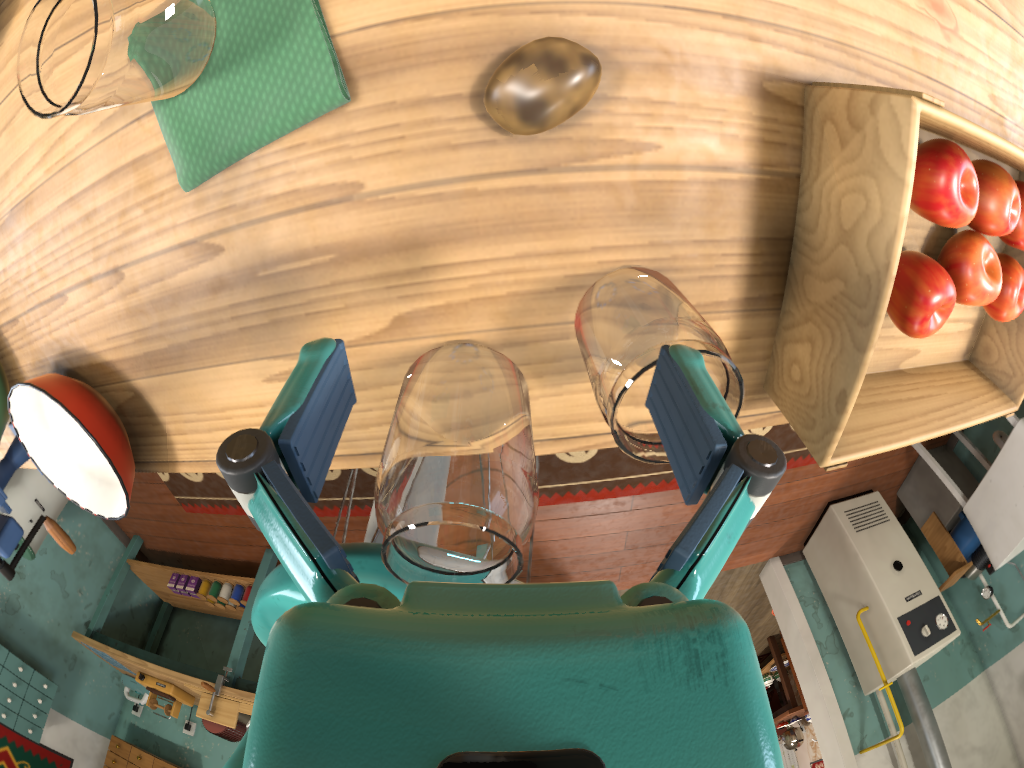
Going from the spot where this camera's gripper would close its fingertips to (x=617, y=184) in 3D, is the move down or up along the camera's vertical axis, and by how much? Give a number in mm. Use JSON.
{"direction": "up", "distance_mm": 129}

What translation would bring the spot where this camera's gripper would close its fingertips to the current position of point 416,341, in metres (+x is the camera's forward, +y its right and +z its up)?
(0.197, -0.071, 0.029)

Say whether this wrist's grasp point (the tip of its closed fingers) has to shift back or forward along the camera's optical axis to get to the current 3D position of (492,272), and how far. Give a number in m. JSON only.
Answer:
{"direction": "forward", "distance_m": 0.168}

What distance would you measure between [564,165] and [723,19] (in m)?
0.158

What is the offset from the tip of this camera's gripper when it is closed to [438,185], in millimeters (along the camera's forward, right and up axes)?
(131, -45, 126)

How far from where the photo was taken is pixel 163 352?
0.326 metres

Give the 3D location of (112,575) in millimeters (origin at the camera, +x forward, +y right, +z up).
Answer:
(1696, -2401, -1151)

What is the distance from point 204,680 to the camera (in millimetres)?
1193

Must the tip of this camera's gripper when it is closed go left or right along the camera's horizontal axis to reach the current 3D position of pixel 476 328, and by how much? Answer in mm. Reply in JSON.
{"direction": "left", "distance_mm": 24}

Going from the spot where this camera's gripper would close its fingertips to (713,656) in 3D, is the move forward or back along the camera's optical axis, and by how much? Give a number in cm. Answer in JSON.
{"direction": "back", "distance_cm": 9.0}

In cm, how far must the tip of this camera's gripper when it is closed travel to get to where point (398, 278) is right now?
19.8

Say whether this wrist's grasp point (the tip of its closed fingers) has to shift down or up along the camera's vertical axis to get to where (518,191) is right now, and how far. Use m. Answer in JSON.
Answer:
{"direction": "up", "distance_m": 0.122}

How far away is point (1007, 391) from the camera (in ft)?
0.926

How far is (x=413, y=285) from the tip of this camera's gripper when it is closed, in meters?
0.196

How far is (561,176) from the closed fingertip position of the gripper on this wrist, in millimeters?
188

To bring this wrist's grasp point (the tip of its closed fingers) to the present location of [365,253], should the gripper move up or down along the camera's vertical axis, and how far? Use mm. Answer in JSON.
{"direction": "up", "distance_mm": 88}

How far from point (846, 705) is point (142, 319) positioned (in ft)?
8.884

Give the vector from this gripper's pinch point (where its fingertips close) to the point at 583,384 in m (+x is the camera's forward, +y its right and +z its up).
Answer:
(0.225, 0.062, -0.005)

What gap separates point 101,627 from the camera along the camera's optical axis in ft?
4.524

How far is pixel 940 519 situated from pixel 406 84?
280.3cm
